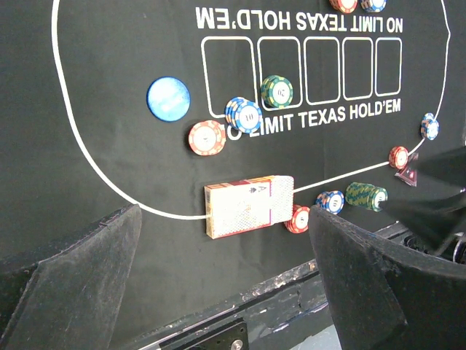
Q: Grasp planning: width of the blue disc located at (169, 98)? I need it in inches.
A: My estimate is 1.9 in.
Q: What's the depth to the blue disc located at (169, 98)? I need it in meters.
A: The camera is 0.320 m from the blue disc located at (169, 98).
